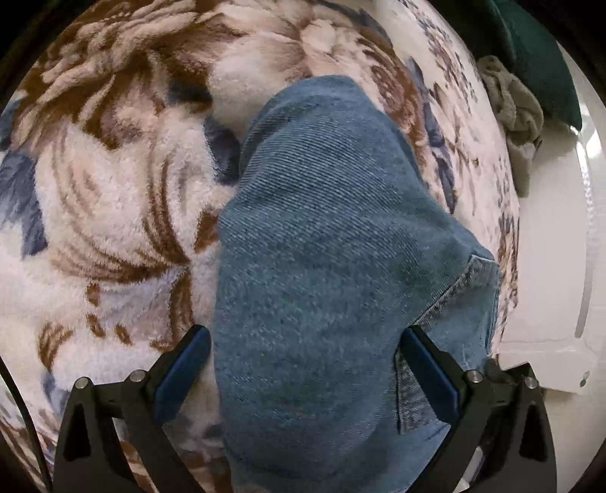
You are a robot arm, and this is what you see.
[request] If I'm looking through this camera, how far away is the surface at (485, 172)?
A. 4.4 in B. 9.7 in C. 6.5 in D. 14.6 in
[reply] B. 9.7 in
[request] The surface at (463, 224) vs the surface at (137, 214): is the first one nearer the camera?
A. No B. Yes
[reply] A. No
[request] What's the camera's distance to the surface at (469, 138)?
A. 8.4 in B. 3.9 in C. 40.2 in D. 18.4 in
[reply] A. 8.4 in
